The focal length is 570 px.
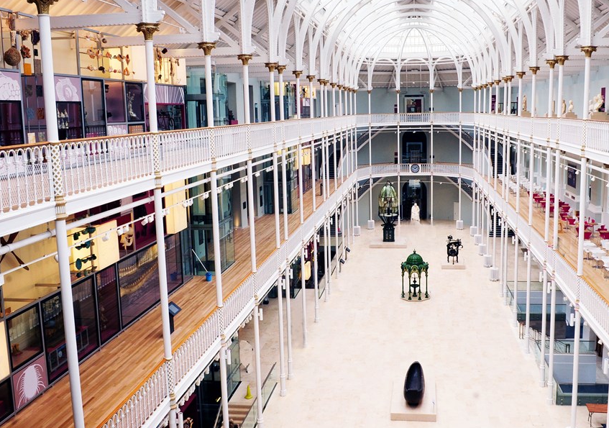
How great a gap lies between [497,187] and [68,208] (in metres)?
30.0

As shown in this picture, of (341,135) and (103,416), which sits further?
(341,135)

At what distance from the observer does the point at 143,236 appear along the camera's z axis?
17.1m

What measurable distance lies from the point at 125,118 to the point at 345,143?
25.7 m

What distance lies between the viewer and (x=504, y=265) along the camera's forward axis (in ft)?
88.7

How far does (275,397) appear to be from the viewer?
18.6m

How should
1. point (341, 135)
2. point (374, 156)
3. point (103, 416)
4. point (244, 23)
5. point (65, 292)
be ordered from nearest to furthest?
point (65, 292)
point (103, 416)
point (244, 23)
point (341, 135)
point (374, 156)

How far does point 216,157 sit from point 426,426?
9.34 meters

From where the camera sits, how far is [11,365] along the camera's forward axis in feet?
37.6

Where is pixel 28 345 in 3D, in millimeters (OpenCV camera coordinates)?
(-5560, 2655, 12170)

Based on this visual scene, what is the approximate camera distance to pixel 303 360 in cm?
2131

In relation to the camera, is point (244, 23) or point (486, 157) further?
point (486, 157)

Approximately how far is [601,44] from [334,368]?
43.8 feet

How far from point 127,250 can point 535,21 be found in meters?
16.9

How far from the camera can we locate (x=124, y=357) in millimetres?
13344

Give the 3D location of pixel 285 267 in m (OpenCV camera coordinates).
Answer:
(-0.65, 1.87, 20.11)

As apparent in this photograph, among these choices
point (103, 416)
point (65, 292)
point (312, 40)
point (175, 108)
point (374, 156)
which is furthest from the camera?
point (374, 156)

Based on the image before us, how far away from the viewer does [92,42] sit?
53.0 ft

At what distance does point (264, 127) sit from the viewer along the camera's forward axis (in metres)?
17.7

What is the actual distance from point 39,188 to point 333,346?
15293 millimetres

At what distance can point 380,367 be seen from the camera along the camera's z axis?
19.9 m

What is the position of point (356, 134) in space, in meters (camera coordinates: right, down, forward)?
(4.26, -6.38, 45.89)
